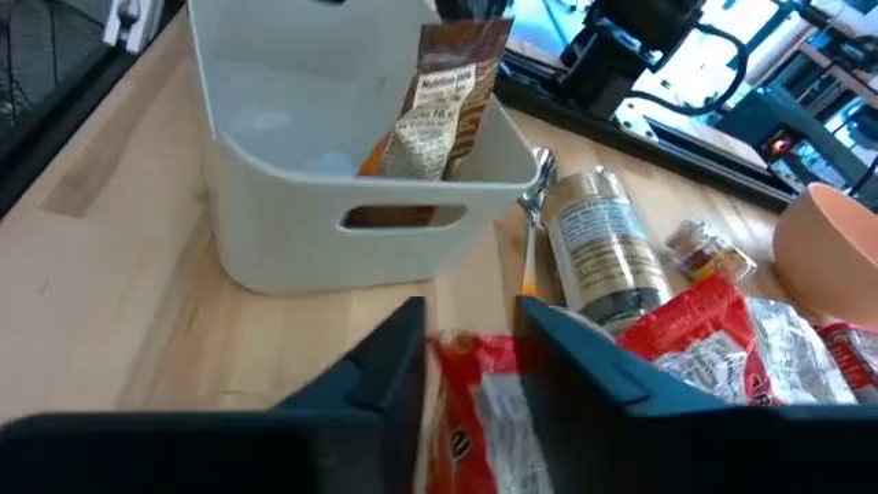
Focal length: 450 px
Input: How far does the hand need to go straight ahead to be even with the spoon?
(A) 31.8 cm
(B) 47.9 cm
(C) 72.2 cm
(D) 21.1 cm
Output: D
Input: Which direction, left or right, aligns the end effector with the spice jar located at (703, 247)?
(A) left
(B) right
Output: B
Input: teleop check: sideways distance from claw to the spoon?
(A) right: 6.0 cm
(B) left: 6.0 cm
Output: A
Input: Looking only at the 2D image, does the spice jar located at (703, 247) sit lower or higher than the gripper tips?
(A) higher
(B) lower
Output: A
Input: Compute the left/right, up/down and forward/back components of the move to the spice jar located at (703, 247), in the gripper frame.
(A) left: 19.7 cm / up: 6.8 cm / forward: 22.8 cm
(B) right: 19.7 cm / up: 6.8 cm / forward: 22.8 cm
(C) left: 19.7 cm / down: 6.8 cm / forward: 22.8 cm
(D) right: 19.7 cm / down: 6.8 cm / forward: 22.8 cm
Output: D
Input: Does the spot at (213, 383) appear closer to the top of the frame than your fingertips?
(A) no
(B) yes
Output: A
